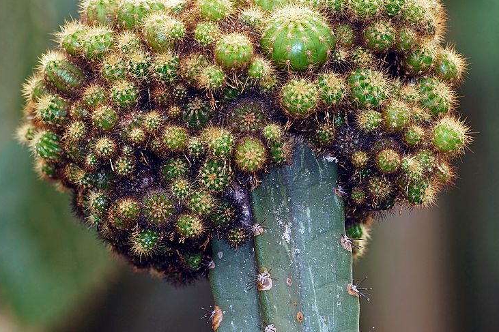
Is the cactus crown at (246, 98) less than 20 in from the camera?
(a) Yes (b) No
a
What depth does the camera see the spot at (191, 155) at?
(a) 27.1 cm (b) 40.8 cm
a
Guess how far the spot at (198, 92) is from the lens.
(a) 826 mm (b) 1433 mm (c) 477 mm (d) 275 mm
d
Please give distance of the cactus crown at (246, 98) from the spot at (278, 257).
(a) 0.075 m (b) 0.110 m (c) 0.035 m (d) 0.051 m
d
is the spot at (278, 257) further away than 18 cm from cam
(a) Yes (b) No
a
